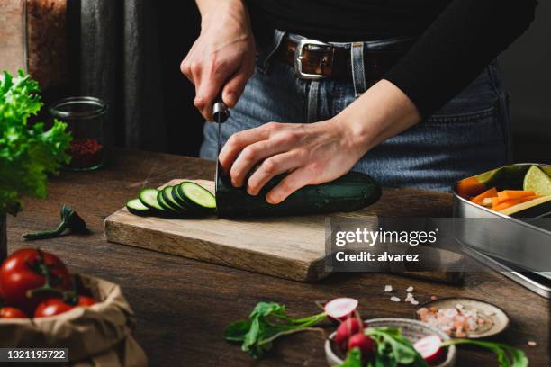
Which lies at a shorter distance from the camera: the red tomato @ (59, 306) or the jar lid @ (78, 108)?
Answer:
red tomato
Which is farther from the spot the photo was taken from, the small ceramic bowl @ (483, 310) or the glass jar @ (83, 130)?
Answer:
glass jar
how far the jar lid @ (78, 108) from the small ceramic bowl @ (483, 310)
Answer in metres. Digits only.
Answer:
0.677
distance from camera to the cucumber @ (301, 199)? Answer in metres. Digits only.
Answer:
1.344
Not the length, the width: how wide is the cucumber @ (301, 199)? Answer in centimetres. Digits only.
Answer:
4.8
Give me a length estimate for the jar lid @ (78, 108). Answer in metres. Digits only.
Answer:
0.078
